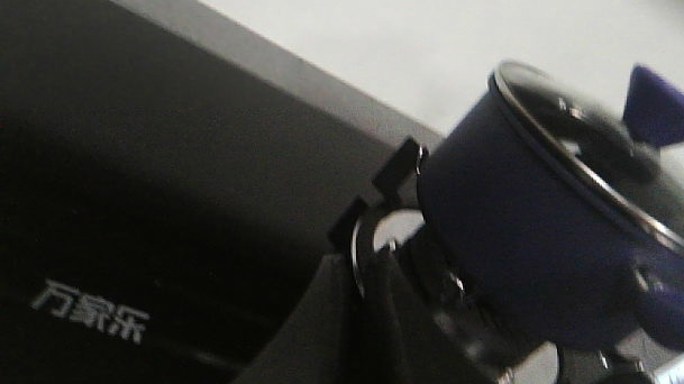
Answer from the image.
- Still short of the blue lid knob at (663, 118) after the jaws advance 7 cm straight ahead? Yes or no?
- yes
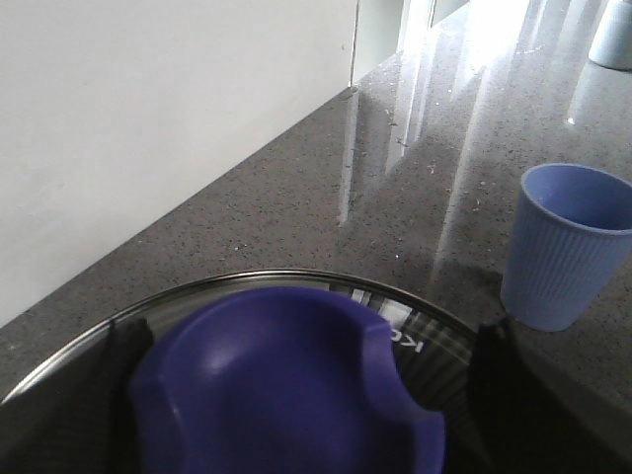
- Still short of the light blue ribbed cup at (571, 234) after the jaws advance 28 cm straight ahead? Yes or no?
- no
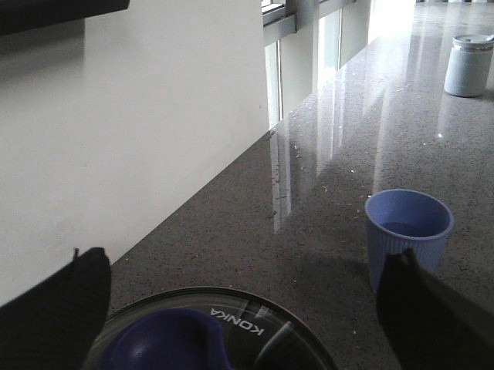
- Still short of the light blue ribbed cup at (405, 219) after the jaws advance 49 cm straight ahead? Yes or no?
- no
